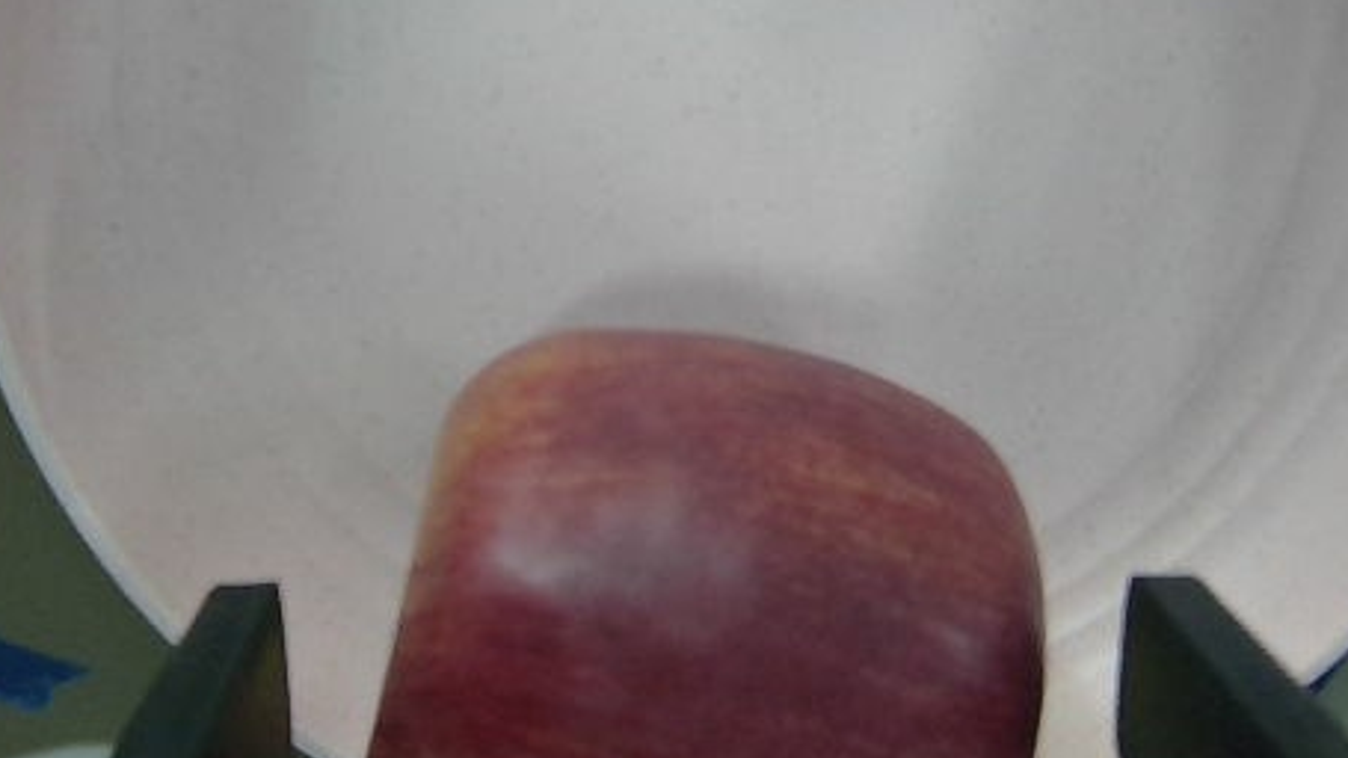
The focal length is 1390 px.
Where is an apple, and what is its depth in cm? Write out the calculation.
Location: (709, 649)
Edges: (401, 619), (1034, 746)
Size in pixels = √((1034 − 401)² + (746 − 619)²) = 646 px
Actual size ≈ 6.4 cm
Depth = focal length × actual size / size in pixels = 1390 × 6.4 / 646 = 13.8 cm
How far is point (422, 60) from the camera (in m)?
0.177
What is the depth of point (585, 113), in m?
0.181
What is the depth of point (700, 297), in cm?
18.8
